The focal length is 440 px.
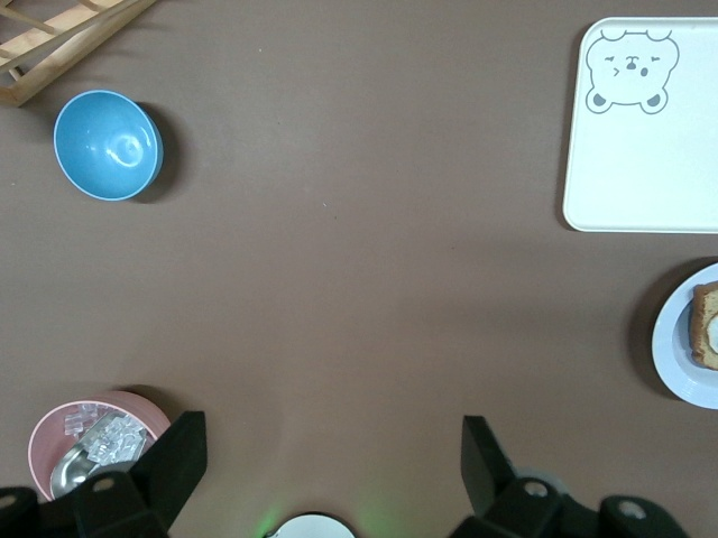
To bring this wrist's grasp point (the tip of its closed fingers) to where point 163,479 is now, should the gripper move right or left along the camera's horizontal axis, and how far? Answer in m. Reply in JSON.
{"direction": "left", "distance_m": 0.044}

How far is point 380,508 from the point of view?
27.39 inches

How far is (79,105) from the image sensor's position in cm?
53.5

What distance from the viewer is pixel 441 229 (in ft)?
1.980

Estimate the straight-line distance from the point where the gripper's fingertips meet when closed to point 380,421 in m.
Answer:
0.529

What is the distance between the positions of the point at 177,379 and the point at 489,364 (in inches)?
18.56

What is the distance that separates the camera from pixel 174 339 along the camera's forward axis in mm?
649

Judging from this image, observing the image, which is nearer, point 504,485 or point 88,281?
point 504,485

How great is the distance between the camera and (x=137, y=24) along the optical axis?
0.561 meters

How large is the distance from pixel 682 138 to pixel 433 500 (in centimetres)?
63.4

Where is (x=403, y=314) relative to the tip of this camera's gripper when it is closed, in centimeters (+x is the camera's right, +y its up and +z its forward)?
(6.9, 0.4, 46.6)

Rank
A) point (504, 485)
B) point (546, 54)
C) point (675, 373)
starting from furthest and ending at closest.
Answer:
point (675, 373) > point (546, 54) > point (504, 485)

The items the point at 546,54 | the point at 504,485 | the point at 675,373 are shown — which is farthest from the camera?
the point at 675,373

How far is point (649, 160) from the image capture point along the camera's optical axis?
574 mm

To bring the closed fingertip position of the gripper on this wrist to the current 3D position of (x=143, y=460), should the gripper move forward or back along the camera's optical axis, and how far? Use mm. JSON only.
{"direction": "back", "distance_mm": 47}

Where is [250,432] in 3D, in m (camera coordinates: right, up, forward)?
(-0.174, -0.247, 0.676)

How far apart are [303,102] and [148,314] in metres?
0.380

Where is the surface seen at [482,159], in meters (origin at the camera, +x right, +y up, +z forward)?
(0.162, 0.154, 0.583)

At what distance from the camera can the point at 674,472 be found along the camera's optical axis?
26.36 inches

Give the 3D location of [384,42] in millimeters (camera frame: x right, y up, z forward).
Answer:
(28, 299, 556)

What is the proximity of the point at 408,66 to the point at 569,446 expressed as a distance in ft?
1.981

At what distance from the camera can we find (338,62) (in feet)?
1.846

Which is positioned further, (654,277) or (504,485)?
(654,277)

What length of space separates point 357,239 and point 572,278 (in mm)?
309

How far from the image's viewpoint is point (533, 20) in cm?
54.6

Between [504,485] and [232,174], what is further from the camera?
[232,174]

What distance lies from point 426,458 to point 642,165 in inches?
20.57
